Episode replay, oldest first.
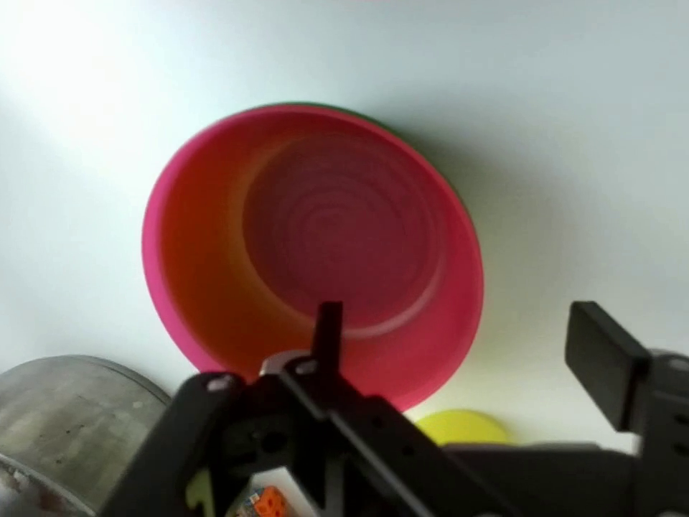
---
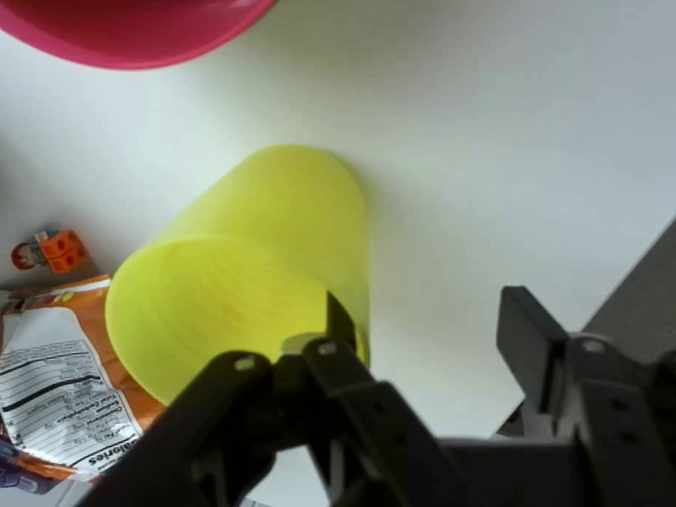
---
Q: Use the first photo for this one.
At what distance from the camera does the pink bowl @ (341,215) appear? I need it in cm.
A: ~22.2 centimetres.
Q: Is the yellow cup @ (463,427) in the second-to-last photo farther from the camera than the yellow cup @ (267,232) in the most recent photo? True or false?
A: True.
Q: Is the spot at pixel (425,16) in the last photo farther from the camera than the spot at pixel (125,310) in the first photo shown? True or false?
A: False.
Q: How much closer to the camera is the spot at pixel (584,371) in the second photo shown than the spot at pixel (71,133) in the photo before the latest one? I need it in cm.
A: 12.2 centimetres.
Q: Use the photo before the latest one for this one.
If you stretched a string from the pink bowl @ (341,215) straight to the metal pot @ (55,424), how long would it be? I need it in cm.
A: ~15.8 centimetres.
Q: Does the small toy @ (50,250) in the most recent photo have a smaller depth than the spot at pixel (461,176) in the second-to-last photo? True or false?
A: False.
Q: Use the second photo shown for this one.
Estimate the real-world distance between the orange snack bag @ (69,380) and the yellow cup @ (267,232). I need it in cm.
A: ~16.5 centimetres.
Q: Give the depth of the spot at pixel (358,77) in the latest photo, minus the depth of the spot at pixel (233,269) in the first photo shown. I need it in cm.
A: -4.5 centimetres.
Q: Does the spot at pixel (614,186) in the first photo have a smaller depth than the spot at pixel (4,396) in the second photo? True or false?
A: True.
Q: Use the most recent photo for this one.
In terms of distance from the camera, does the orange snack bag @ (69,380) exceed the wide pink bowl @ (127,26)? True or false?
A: True.
